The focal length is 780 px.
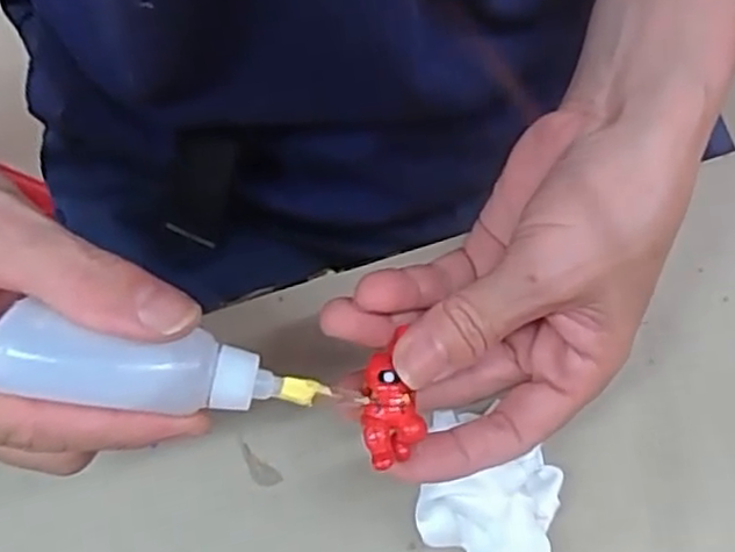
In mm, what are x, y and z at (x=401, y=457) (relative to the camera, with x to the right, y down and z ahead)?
(12, 55, 234)

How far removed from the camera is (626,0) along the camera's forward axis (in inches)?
9.95

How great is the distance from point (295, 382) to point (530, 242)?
78 millimetres

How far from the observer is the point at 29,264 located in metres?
0.21

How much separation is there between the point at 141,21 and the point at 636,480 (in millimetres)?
227

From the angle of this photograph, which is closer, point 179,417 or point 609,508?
point 179,417

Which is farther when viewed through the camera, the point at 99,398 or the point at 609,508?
the point at 609,508

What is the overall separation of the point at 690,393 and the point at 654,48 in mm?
123

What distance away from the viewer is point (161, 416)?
216 millimetres

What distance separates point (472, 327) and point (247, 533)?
0.12 m

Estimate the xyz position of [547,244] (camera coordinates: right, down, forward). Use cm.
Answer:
(5.2, -0.9, 21.4)

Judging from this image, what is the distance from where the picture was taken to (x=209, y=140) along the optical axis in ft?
1.22

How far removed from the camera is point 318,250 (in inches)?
17.78

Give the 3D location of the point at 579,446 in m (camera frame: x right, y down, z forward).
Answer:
(0.079, 0.063, 0.272)

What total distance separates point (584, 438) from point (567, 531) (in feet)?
0.11

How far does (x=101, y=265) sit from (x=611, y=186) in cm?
13.9

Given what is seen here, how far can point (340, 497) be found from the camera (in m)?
0.28

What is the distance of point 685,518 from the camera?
26.0 centimetres

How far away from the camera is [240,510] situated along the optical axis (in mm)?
283

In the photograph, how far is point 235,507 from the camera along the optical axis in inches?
11.15
